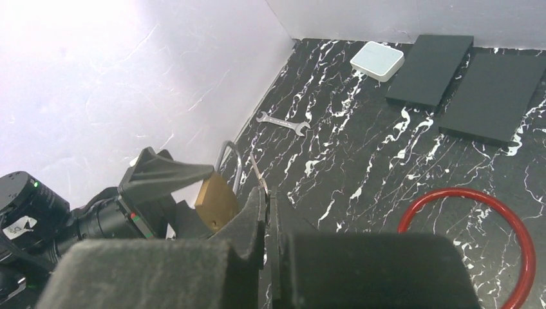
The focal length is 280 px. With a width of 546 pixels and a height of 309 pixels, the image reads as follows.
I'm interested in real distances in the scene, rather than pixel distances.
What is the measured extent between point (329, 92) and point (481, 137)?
33.5 cm

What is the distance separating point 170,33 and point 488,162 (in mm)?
677

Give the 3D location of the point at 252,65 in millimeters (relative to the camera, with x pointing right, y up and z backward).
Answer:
(-61, 270, -818)

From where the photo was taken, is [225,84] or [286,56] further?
[286,56]

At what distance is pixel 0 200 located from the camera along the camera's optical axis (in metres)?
0.238

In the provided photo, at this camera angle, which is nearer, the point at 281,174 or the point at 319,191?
the point at 319,191

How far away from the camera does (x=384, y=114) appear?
572 millimetres

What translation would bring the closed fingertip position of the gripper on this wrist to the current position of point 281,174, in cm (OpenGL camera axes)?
(2.5, -2.3, -50.2)

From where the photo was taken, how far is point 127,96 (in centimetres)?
62.0

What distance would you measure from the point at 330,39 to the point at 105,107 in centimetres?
58.5

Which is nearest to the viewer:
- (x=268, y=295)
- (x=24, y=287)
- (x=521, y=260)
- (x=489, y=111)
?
(x=268, y=295)

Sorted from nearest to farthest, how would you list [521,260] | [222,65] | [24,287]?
[24,287] → [521,260] → [222,65]

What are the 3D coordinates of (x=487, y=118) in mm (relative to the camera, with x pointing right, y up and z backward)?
(341, 62, -441)

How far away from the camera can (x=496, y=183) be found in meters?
0.418

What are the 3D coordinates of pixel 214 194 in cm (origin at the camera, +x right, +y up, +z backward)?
(-5.5, -3.4, -25.7)

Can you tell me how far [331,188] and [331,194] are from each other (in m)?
0.012

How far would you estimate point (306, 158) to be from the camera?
63.1cm

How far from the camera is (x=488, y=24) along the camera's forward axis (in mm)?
484

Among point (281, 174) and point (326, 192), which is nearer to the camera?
point (326, 192)

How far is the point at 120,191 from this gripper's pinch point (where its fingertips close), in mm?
162

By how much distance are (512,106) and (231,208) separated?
0.460m

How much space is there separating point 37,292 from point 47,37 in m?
0.456

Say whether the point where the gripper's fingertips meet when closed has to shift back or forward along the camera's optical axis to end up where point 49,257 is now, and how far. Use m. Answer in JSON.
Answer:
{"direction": "forward", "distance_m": 0.123}

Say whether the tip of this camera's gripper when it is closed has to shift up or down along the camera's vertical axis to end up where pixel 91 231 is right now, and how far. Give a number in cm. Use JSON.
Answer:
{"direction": "down", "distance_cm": 5.8}

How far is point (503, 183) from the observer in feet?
1.359

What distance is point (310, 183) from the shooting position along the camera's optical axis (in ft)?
1.959

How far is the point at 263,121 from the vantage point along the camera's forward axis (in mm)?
758
